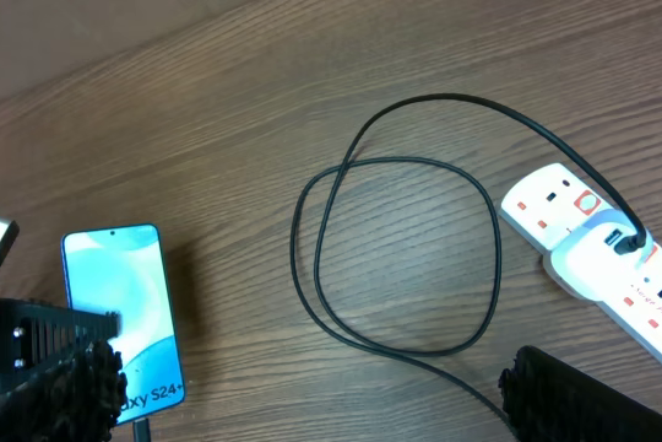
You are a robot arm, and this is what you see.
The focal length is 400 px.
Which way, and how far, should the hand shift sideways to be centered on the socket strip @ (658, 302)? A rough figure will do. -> Right: 26 centimeters
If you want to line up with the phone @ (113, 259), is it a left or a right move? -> Left
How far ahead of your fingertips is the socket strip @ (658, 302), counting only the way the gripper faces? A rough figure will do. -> Around 18 centimeters
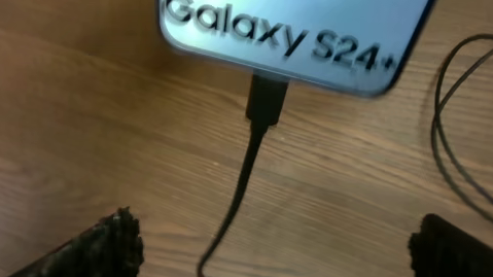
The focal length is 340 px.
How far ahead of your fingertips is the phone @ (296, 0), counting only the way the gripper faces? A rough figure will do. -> Around 2 centimeters
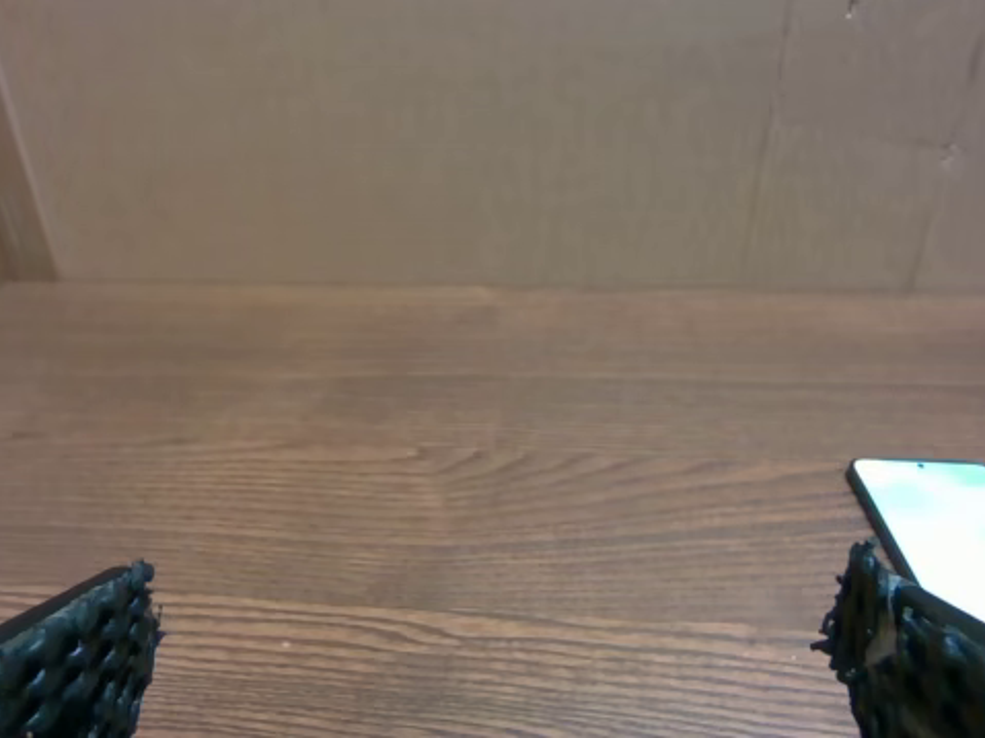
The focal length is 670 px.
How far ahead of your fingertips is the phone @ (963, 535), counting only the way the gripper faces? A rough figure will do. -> Around 18 centimeters
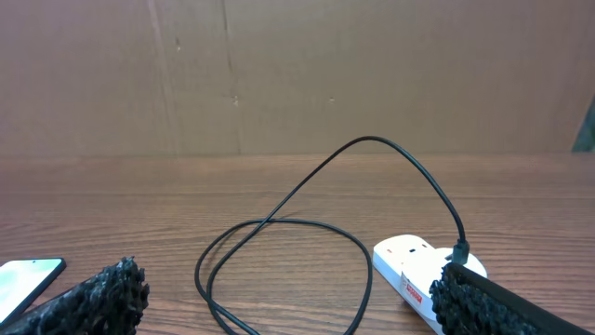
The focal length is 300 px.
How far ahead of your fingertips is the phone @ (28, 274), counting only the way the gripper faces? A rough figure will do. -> Around 19 centimeters
